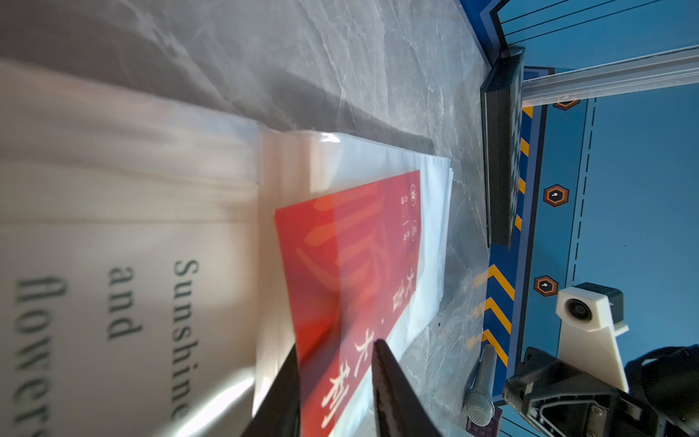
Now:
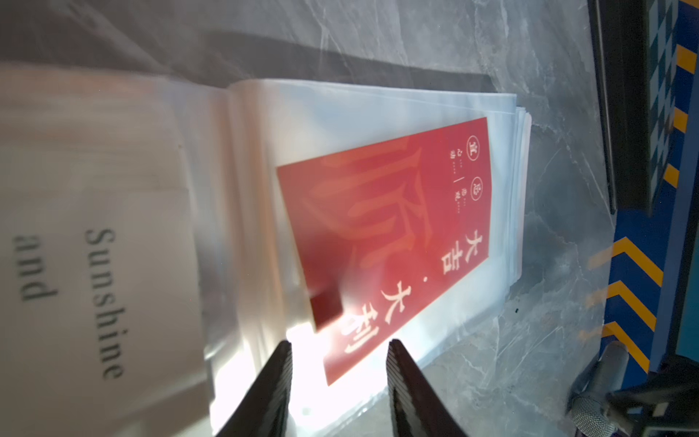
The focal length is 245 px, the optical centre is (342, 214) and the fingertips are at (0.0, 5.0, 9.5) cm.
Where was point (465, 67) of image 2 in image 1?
[420, 134]
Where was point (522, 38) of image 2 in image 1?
[450, 117]
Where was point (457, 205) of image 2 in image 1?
[404, 246]
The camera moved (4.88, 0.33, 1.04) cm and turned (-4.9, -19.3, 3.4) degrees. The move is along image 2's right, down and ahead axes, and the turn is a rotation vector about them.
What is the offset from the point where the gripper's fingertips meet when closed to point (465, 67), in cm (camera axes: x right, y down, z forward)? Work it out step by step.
Match in image 1: (420, 134)
Lens distortion: small
With the camera's turn undone = (420, 134) rotated by (4.9, 19.3, -3.4) degrees = (525, 83)
Disparity in x = 525 − 465 = 60 px
Pixels from centre = 525 − 342 = 183 px
Depth = (focal length × move right − pixels from centre × move ahead) ÷ disparity = (245 × 4.88 − 183 × 1.04) ÷ 60 = (1195.6 − 190.32) ÷ 60 = 1005.28 ÷ 60 = 16.8 cm
Right of the camera ≈ 8.5 cm
Down from the camera ≈ -9.5 cm
Offset = (right, down, depth) − fingertips = (8.5, -9.5, 16.8) − (0.0, 5.0, 9.5) = (8.5, -14.5, 7.3) cm
Between the fingers? no
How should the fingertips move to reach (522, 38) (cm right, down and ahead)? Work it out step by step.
Match in image 1: (450, 117)
Lens distortion: small
With the camera's turn undone = (450, 117) rotated by (4.9, 19.3, -3.4) degrees = (571, 52)
Disparity in x = 571 − 522 = 49 px
Pixels from centre = 571 − 342 = 229 px
Depth = (focal length × move right − pixels from centre × move ahead) ÷ disparity = (245 × 4.88 − 229 × 1.04) ÷ 49 = (1195.6 − 238.16) ÷ 49 = 957.44 ÷ 49 = 19.5 cm
Right of the camera ≈ 14.5 cm
Down from the camera ≈ -13.2 cm
Offset = (right, down, depth) − fingertips = (14.5, -13.2, 19.5) − (0.0, 5.0, 9.5) = (14.5, -18.2, 10.0) cm
Between the fingers? no
